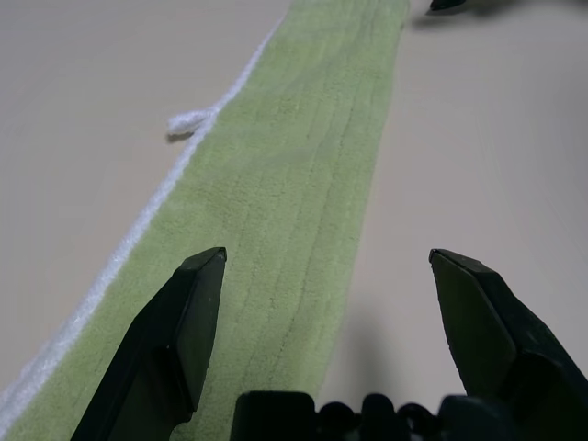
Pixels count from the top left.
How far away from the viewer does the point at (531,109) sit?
0.287 m
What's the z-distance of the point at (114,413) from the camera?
0.061 m
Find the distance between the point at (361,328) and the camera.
0.184 m
